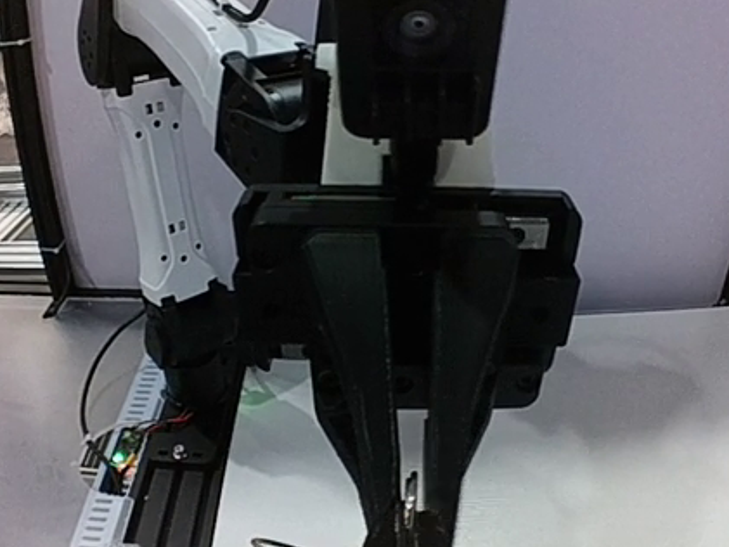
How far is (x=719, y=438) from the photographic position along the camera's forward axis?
1.803ft

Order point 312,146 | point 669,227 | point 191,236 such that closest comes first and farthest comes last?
point 312,146
point 191,236
point 669,227

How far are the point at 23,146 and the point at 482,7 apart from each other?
74.8 centimetres

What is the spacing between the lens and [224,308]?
0.54 meters

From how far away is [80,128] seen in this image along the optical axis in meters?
0.69

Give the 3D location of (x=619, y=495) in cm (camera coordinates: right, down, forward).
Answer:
(23.7, 21.5, 50.1)

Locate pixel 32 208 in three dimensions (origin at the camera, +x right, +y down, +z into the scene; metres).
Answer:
(-0.455, -0.081, 0.722)

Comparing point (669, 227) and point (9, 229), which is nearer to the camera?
point (669, 227)

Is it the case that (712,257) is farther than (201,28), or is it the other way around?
(712,257)

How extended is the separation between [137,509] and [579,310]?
647mm

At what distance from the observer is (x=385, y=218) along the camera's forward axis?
158mm

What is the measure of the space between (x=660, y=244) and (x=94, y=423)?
780 millimetres

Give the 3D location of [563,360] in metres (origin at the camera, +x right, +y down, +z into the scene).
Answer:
(0.240, 0.108, 0.687)

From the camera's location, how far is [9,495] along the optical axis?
485 mm

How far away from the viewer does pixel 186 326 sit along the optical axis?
52.0 centimetres

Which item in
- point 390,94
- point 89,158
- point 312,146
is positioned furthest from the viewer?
point 89,158

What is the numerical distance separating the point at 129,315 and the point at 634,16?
763 mm

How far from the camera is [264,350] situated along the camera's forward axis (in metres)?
0.19

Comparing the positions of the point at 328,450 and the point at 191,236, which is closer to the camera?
the point at 191,236

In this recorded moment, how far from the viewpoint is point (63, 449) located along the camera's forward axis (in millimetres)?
548

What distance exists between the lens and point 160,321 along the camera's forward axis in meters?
0.52

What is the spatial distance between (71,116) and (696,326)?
890 mm

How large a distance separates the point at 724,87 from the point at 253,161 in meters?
0.71
